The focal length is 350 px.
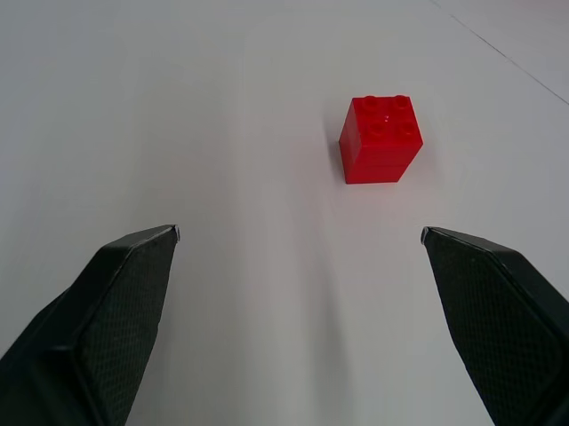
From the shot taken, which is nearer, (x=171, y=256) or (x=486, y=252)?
(x=486, y=252)

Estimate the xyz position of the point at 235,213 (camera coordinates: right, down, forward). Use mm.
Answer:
(-24, 0, 191)

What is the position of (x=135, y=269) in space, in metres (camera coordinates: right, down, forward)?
(-0.030, 0.012, 0.072)

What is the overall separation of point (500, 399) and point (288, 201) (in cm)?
14.1

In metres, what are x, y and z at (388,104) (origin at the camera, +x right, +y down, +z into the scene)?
(0.055, -0.055, 0.177)

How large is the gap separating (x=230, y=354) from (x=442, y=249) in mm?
108

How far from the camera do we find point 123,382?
6.6 cm

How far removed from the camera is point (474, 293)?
0.245ft

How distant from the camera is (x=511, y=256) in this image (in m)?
0.070

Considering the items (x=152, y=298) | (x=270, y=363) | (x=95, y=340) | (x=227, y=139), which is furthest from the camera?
(x=227, y=139)

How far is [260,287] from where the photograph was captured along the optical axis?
173 mm

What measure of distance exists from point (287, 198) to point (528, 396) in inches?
5.82

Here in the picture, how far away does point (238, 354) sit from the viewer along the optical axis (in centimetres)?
15.8

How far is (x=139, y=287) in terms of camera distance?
74 millimetres

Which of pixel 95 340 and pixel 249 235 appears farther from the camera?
pixel 249 235

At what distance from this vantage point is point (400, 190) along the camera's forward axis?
0.201 metres

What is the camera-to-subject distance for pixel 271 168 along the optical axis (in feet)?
0.674

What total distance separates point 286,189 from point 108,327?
147 mm

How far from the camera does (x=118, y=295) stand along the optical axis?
0.211ft

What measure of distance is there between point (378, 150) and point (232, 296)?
0.101 m

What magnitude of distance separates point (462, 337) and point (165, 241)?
0.247 feet

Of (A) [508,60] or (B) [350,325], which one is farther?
(A) [508,60]

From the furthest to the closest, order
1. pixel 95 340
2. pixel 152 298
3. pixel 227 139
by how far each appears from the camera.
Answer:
pixel 227 139
pixel 152 298
pixel 95 340
